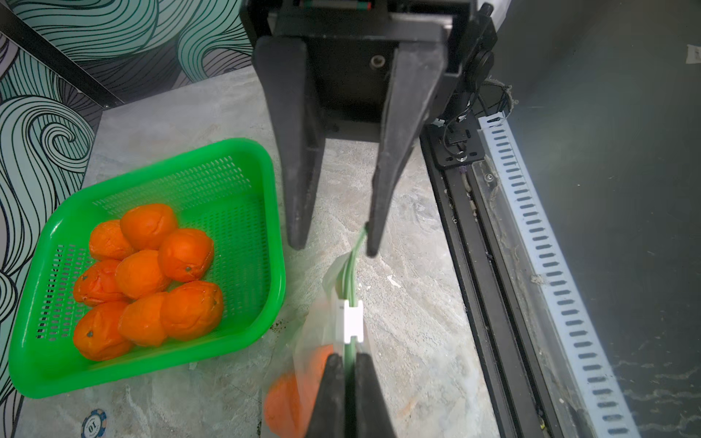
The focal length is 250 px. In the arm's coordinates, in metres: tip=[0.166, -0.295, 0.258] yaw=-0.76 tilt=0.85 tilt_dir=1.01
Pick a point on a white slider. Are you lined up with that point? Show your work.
White slider: pixel (350, 321)
Where the gripper would land, going straight down: (388, 332)
Gap right in the image ~ 0.002 m
Gap up in the image ~ 0.013 m
Image right, in the arm's axes = (cos(yaw), sin(yaw)) = (cos(-0.76), sin(-0.76)) = (0.725, -0.689)
Image up, in the arm's axes = (-sin(yaw), cos(yaw)) = (0.689, 0.725)
Move = gap right * image right + gap up * image up = 0.002 * (0.725, -0.689) + 0.013 * (0.689, 0.725) = (0.010, 0.008) m
New position = tip + move = (0.166, -0.295) + (0.010, 0.008) = (0.176, -0.287) m
Distance to move = sqrt(0.010**2 + 0.008**2) = 0.013 m
Lined up (within 0.02 m)? 0.013 < 0.02, so yes
